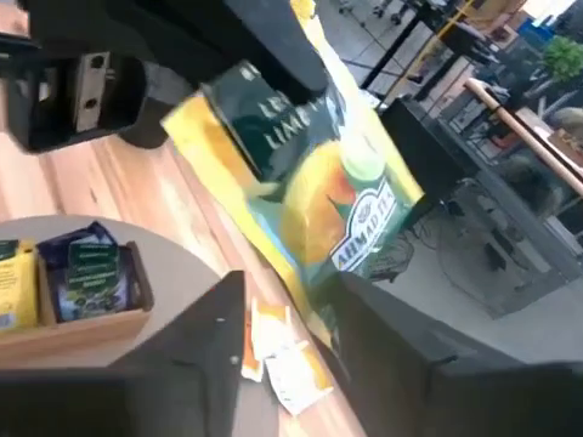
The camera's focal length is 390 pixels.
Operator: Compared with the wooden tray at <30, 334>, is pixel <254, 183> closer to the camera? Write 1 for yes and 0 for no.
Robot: 1
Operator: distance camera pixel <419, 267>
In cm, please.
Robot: 242.6 centimeters, roughly.
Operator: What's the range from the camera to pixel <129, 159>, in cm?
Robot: Approximately 52.4 centimeters.
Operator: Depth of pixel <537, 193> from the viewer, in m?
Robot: Around 2.904 meters.
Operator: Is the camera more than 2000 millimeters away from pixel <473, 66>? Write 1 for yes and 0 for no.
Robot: 1
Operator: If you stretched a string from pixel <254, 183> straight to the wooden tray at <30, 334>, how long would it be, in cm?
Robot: Looks like 29.9 centimeters.
